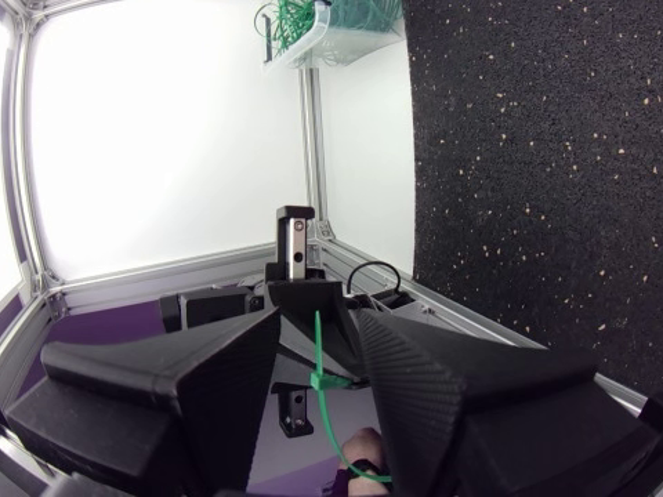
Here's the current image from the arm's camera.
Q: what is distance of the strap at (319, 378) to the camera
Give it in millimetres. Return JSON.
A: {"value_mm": 118}
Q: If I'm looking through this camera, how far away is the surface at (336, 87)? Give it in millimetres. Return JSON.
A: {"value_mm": 645}
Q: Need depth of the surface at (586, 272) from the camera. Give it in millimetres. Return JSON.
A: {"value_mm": 252}
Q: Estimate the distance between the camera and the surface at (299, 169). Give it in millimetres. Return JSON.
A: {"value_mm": 790}
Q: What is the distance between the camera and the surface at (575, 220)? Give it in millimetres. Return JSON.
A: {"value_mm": 256}
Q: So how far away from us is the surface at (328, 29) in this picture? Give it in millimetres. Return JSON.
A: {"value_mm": 347}
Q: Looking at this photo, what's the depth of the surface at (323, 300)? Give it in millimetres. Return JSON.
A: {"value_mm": 191}
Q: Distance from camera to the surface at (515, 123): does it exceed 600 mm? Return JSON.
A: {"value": false}
